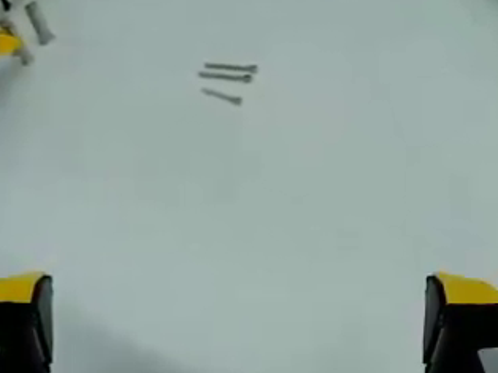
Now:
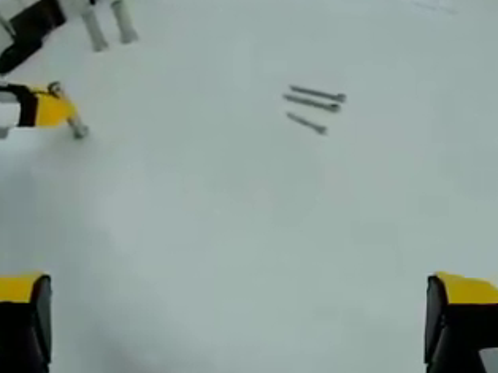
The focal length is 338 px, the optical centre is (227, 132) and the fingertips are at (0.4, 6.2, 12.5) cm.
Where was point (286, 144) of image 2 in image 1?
[202, 121]
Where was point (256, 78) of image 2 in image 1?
[169, 61]
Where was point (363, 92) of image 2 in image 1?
[278, 62]
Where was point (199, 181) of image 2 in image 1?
[124, 166]
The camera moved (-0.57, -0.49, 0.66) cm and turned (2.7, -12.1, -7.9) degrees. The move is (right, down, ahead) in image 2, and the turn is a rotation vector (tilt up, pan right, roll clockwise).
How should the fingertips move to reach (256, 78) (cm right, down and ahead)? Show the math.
Same point in image 1: (169, 61)
Lens distortion: small
Without the rotation = (169, 61) rotated by (-2.7, 12.1, 7.9) degrees = (250, 76)
Shift in x = 250 - 256 = -6 px, too small to triangulate
Depth by eye ≈ 33.2 cm
Right of the camera = (x - centre x) · depth / focal length = (256 - 227) · 33.2 / 338 = 2.8 cm
Down from the camera = (y - centre y) · depth / focal length = (78 - 132) · 33.2 / 338 = -5.3 cm
Offset = (right, down, depth) - fingertips = (2.8, -5.3, 33.2) - (0.4, 6.2, 12.5) = (2.4, -11.5, 20.7) cm
Between the fingers? no
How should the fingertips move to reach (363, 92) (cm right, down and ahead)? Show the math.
Same point in image 1: (278, 62)
Lens distortion: small
Without the rotation = (278, 62) rotated by (-2.7, 12.1, 7.9) degrees = (362, 88)
Shift in y = 88 - 92 = -4 px, too small to triangulate
Depth by eye ≈ 28.3 cm
Right of the camera ≈ 12.2 cm
Down from the camera ≈ -3.5 cm
Offset = (right, down, depth) - fingertips = (12.2, -3.5, 28.3) - (0.4, 6.2, 12.5) = (11.8, -9.7, 15.8) cm
Between the fingers? no
